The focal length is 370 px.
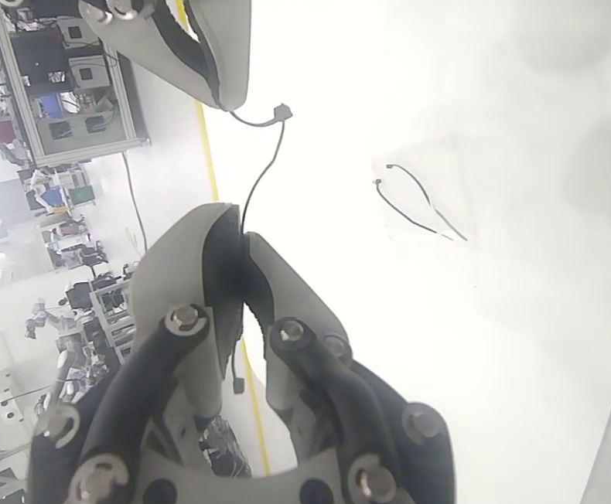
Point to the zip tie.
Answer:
[256,184]

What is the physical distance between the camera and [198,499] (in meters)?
0.06

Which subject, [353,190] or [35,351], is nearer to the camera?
[353,190]

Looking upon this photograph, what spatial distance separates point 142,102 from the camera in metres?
2.94

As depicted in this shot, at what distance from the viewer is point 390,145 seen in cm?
35.3

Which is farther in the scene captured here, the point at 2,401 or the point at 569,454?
the point at 2,401

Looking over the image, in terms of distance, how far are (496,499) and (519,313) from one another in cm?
21.2

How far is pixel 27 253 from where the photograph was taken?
5.44 metres

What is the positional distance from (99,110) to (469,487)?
11.149 feet

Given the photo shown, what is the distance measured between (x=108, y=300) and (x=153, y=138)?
264.6 centimetres

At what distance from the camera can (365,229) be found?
0.41 m

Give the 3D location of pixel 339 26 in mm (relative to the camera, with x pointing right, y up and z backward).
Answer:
(33, 214, -350)

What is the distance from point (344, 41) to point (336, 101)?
0.06 m

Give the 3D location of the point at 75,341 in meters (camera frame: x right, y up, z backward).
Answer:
(-2.602, -1.031, -3.859)

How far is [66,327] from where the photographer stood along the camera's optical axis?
4.11 meters

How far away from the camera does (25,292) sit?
525.9 centimetres

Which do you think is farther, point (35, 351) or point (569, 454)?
point (35, 351)

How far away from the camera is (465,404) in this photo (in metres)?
0.38
